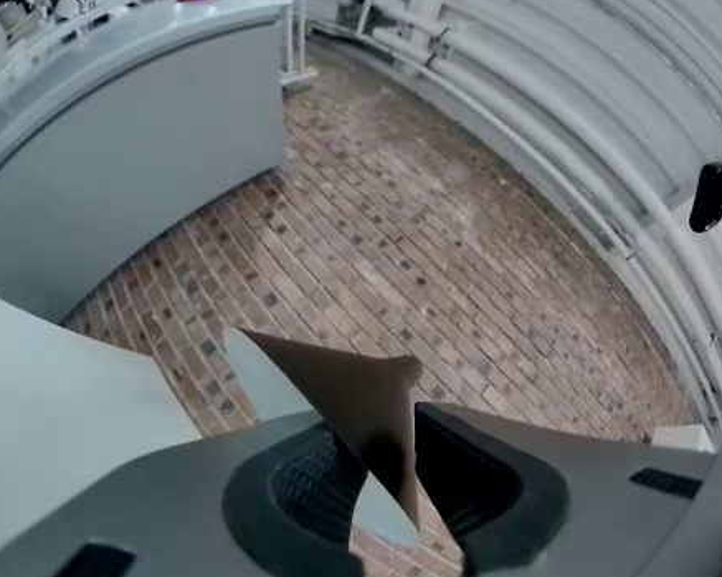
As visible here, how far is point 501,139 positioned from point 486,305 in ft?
3.519

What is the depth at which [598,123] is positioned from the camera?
874 millimetres

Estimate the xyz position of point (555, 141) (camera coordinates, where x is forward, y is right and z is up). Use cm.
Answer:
(88.8, 93.6, 72.5)

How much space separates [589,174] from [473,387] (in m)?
1.163

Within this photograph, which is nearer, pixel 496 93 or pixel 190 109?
pixel 190 109

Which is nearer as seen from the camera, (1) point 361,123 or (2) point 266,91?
(2) point 266,91

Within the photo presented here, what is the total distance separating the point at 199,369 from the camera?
2.177 ft

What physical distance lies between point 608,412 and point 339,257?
133.4 centimetres

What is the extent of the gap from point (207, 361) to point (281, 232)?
0.477 meters

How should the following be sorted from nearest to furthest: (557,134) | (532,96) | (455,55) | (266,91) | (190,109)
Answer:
(190,109) → (266,91) → (532,96) → (557,134) → (455,55)

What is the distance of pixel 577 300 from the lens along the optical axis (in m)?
0.910

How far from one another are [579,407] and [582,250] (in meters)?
0.831

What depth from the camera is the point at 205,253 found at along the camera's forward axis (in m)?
0.788

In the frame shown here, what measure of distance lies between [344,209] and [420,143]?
0.606 metres

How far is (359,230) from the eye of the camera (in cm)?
88.6

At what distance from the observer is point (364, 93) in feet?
4.071

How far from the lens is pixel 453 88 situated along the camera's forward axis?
107.3 centimetres

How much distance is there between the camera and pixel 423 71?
3.691ft

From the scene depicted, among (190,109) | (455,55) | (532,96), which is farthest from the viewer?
(455,55)

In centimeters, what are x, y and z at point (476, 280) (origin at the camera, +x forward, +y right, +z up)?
(87.5, 43.4, 3.0)

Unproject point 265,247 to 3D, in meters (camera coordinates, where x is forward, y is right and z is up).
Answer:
(0.821, -0.325, 0.138)

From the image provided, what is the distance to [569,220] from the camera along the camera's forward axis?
1.107 m

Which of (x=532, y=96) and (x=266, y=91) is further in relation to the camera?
(x=532, y=96)
